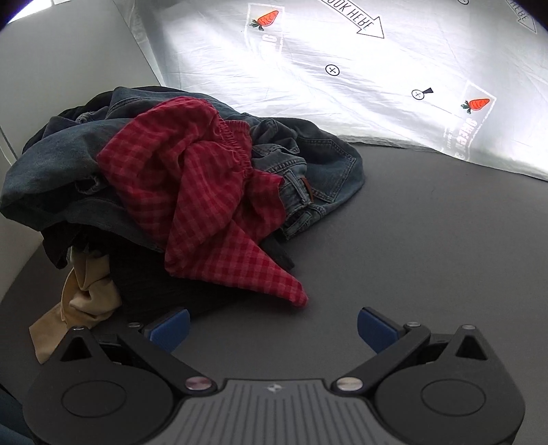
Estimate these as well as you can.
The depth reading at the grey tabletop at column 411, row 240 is 34.6 cm.
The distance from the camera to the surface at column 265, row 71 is 47.6 cm.
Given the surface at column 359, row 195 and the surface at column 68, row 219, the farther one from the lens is the surface at column 359, row 195.
